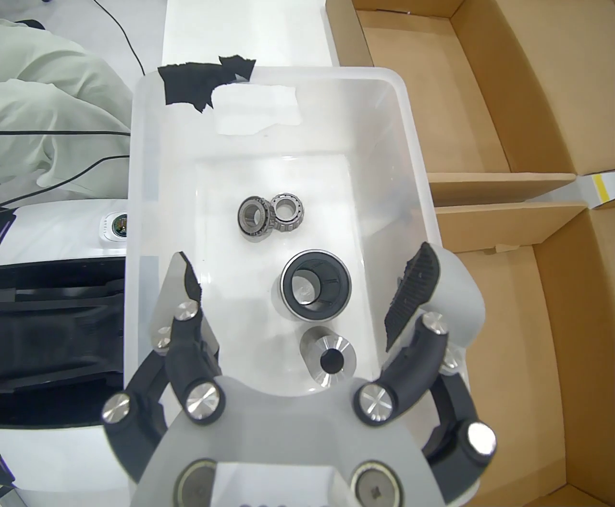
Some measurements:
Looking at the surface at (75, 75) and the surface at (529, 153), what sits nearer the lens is the surface at (529, 153).
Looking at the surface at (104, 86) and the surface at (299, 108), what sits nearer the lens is the surface at (299, 108).
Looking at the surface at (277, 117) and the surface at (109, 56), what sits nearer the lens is the surface at (277, 117).
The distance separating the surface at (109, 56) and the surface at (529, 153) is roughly 145.8 cm.
